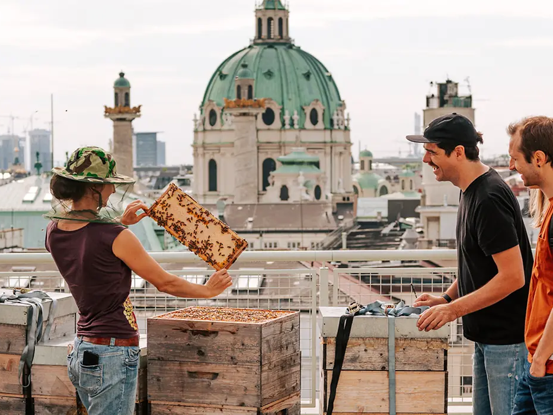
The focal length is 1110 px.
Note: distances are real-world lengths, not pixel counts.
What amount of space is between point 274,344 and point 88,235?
1037 mm

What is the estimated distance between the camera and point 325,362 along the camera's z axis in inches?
183

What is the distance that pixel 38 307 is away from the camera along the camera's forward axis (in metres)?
4.72

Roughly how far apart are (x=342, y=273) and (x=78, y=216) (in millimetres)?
2465

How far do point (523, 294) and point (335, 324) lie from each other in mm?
788

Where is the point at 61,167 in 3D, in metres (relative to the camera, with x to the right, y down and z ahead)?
(-0.85, -0.16, 4.34)

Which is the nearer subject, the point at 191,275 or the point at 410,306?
the point at 410,306

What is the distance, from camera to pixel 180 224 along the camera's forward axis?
4.52m

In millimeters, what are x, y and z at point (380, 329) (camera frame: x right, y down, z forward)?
(429, 505, 4616)

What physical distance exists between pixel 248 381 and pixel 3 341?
111cm

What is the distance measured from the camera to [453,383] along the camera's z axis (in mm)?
7004

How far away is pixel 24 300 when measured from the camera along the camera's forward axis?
4.77 meters

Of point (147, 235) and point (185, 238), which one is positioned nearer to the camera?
point (185, 238)

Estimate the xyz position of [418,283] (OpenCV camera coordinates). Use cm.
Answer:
(84, 45, 666)

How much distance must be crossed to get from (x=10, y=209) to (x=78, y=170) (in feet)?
194

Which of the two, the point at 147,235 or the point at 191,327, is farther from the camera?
the point at 147,235

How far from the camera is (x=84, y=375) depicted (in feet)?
13.4

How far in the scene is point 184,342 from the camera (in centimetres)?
461

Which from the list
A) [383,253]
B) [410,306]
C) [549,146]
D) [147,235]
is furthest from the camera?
[147,235]

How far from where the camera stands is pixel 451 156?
4.23 metres

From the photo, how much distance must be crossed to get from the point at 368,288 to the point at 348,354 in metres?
2.28

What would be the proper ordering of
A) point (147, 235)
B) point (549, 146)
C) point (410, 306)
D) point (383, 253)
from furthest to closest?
point (147, 235) → point (383, 253) → point (410, 306) → point (549, 146)

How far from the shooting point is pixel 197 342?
15.1 feet
